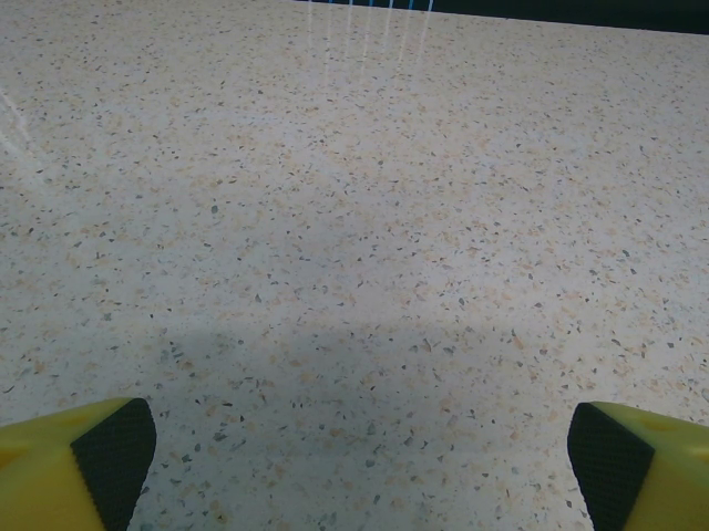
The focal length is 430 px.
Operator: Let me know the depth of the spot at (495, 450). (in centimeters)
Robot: 15.6
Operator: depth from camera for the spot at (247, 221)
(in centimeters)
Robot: 21.1
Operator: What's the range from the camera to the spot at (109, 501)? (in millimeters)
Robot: 78
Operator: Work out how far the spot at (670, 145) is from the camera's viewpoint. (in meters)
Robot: 0.286
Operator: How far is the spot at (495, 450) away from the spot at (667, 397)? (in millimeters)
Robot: 80
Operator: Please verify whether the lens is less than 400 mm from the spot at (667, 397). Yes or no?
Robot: yes
